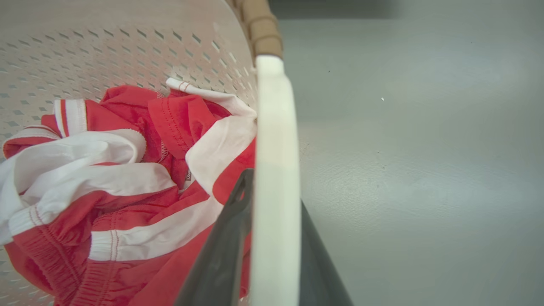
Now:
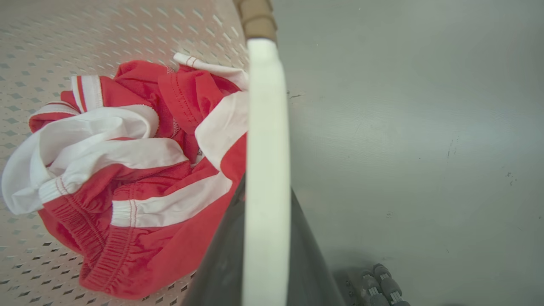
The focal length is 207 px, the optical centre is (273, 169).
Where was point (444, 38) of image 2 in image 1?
[466, 266]
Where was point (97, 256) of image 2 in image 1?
moved
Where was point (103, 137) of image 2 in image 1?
moved
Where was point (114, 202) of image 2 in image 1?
moved
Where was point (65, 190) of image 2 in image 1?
moved
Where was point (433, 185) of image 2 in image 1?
out of view
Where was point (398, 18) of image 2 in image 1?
[390, 228]
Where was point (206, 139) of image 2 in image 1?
moved
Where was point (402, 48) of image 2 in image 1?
[399, 278]
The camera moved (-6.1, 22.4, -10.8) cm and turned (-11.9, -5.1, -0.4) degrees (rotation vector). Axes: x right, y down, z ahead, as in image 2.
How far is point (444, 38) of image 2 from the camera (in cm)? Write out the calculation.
Match in image 1: (466, 266)
Lens distortion: too large to triangulate
Depth by eye ≈ 26.7 cm
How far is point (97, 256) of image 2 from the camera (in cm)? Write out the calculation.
Match in image 1: it moved, so can't triangulate
Depth by eye ≈ 14.1 cm
